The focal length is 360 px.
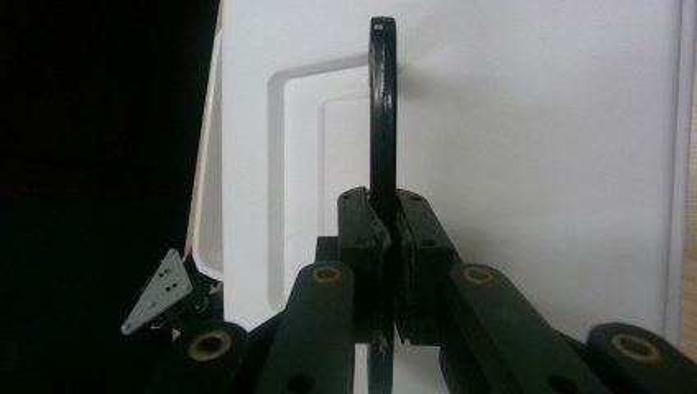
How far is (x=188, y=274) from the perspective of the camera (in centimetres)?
38.4

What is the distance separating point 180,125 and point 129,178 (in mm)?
212

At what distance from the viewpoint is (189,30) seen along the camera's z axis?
1059 millimetres

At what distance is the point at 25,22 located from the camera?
80.6 centimetres

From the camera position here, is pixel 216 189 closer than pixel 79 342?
Yes

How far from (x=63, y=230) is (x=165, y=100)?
17.28 inches

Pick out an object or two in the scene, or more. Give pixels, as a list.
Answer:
- white lid [526,123]

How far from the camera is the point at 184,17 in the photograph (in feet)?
3.426

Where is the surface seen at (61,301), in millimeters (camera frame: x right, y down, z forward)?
(-741, 272, 918)

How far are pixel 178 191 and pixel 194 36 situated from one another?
1.549ft

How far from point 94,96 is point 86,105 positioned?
0.107ft

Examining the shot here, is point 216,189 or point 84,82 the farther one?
point 84,82

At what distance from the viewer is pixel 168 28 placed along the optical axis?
101.8cm

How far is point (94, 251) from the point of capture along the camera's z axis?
3.161ft

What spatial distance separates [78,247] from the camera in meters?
0.937

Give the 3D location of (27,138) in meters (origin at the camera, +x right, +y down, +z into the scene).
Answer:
(-0.761, -0.137, 0.841)

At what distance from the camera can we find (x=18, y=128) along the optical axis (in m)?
0.829

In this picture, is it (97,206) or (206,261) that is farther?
(97,206)
